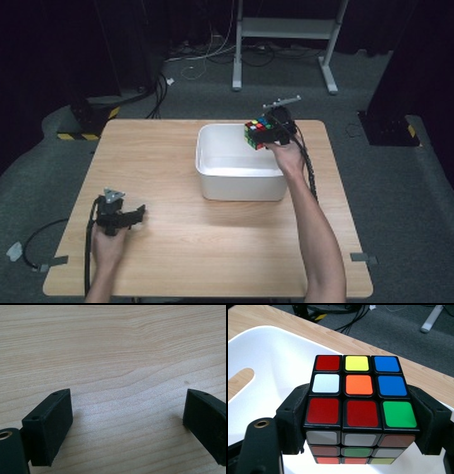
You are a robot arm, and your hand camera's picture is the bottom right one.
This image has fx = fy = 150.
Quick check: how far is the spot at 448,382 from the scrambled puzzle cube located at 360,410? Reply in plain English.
The straight-line distance between the spot at 448,382 and the scrambled puzzle cube located at 360,410 is 11.7 inches.
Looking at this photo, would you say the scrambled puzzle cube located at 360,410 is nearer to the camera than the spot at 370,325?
yes
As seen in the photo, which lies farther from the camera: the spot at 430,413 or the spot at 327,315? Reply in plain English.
Comparing how far the spot at 430,413 and the spot at 327,315 are from the camera, the farther is the spot at 327,315.
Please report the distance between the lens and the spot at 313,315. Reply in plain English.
The estimated depth of the spot at 313,315 from the camera is 57.1 inches.
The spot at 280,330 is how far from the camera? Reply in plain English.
The spot at 280,330 has a depth from the camera of 7.0 inches.
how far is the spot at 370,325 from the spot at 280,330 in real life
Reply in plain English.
Measured point to point, the spot at 280,330 and the spot at 370,325 are 51.3 inches apart.
